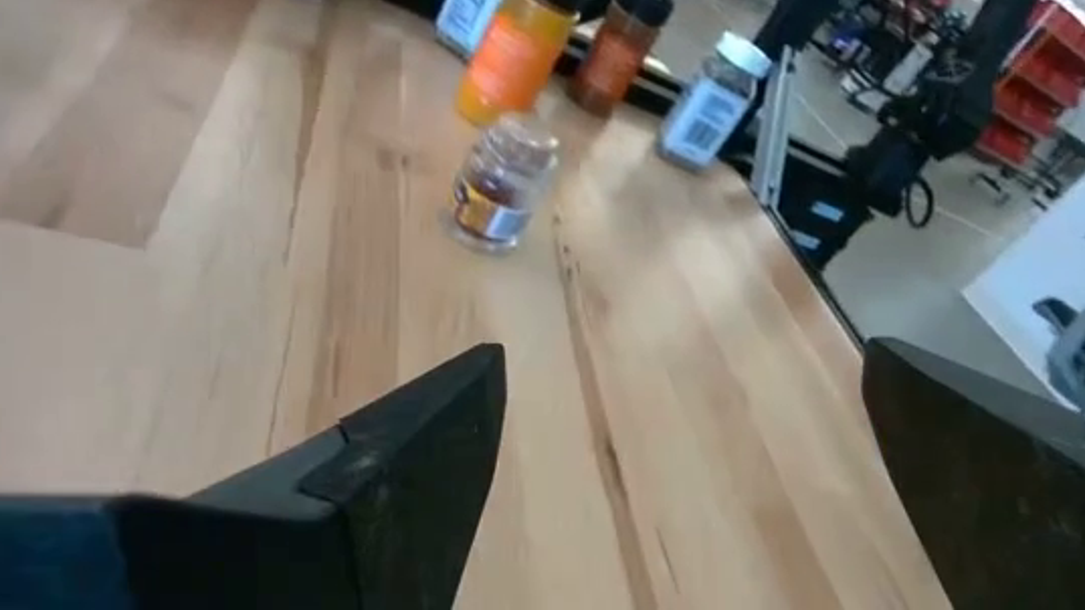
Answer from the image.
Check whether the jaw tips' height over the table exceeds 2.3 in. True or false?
True
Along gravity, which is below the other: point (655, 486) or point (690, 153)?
Point (655, 486) is lower.
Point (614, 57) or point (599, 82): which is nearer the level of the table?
It's point (599, 82).
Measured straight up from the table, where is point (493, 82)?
It's 1.3 in up.
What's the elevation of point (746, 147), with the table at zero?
Its height is 0.9 in.
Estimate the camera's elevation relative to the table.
It's 7.2 in up.
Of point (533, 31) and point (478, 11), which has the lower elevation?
Point (478, 11) is lower.
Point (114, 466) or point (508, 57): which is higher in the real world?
It's point (508, 57).
